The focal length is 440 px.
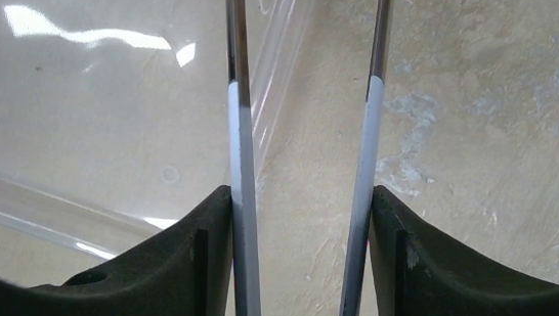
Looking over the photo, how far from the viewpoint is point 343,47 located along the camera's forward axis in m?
0.236

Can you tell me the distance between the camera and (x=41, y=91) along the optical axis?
265mm

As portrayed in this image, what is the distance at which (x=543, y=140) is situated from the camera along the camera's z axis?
235 mm

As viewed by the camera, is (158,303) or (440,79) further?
(440,79)

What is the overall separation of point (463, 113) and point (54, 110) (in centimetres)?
23.5

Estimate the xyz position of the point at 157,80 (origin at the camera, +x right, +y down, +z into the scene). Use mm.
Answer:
(-69, -44, 255)

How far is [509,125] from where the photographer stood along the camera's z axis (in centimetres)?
23.5

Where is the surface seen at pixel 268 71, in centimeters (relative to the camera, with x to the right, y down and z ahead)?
(-0.6, -4.8, 24.5)

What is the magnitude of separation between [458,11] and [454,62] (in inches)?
1.04

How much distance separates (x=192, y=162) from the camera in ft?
0.868

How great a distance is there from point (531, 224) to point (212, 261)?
0.216 meters

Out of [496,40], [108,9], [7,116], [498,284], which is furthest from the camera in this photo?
[7,116]

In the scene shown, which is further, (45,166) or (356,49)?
(45,166)

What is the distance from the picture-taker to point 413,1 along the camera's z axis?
0.740 ft

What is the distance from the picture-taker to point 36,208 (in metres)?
0.286

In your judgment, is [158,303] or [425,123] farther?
[425,123]

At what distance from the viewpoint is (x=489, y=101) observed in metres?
0.233

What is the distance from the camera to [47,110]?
26.8 cm

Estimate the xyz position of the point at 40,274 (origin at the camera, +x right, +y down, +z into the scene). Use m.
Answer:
(-0.156, 0.076, 0.299)

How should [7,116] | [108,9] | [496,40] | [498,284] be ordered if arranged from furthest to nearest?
[7,116] > [108,9] > [496,40] > [498,284]

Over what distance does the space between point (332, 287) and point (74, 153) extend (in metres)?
0.177

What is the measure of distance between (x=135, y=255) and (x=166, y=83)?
17.8 cm

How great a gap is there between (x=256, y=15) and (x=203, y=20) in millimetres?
30
